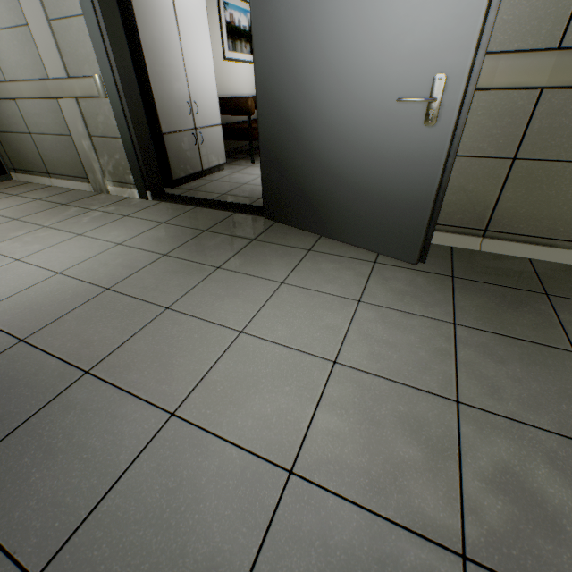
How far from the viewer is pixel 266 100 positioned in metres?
2.14

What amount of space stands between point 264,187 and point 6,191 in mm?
3735

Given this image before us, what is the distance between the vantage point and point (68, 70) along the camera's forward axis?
2912 mm

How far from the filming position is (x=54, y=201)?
339cm

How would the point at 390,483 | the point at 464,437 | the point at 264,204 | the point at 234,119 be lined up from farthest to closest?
1. the point at 234,119
2. the point at 264,204
3. the point at 464,437
4. the point at 390,483

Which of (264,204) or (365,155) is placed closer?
(365,155)

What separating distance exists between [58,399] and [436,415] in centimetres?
151

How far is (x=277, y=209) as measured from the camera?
256 cm

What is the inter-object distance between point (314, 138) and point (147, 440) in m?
2.01

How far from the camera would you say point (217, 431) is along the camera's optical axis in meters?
1.05

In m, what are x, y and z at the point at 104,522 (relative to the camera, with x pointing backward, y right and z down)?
(-0.83, -0.53, 0.69)

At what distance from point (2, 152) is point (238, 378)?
5.38 meters

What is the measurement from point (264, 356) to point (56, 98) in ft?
12.5

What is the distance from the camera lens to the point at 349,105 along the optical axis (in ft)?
5.81

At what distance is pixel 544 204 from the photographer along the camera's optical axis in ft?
6.18

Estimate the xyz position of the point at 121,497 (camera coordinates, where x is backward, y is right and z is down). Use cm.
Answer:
(-88, -51, 65)

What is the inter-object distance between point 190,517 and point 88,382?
754 mm

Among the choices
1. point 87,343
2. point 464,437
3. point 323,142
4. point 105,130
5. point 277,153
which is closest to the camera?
point 464,437

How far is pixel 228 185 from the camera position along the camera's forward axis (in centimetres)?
384

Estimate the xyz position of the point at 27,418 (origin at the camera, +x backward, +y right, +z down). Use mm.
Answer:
(-1106, -1001, 513)

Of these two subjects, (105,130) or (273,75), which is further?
(105,130)

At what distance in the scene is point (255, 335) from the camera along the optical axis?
4.79ft
